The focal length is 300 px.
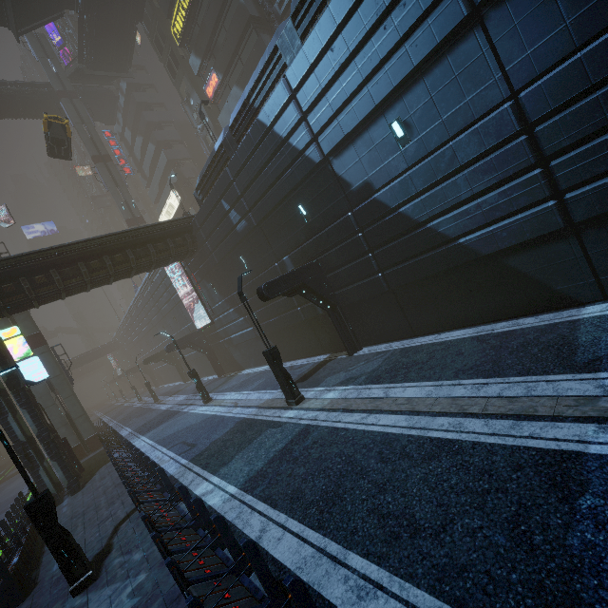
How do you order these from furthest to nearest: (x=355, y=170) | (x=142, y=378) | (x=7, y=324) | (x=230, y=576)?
(x=142, y=378), (x=7, y=324), (x=355, y=170), (x=230, y=576)

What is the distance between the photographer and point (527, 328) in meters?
8.93

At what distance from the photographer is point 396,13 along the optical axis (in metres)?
8.75

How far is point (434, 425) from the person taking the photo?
22.4 feet

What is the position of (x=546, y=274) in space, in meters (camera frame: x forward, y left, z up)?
(8.91, -7.11, 0.88)

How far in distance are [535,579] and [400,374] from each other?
6785mm

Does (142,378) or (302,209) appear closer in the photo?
(302,209)

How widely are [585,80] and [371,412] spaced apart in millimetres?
9458

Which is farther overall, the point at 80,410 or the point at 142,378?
the point at 142,378

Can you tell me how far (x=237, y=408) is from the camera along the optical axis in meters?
15.8

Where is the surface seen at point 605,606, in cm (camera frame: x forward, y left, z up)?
(297, -294, -295)

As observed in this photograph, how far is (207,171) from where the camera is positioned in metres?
19.1

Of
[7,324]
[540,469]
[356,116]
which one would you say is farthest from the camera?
[7,324]

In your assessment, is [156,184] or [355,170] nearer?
[355,170]

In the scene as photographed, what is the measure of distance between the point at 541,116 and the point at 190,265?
23172 millimetres

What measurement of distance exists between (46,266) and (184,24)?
2617 centimetres

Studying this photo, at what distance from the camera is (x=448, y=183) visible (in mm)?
9547

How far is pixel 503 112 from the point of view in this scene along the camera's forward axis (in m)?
8.00

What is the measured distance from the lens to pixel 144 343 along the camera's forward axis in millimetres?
48719

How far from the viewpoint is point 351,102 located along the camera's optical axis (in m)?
10.7

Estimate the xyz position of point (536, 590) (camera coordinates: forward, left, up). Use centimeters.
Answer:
(333, -254, -314)

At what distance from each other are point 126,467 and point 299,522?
10915mm

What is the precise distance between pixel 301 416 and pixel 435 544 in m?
6.83
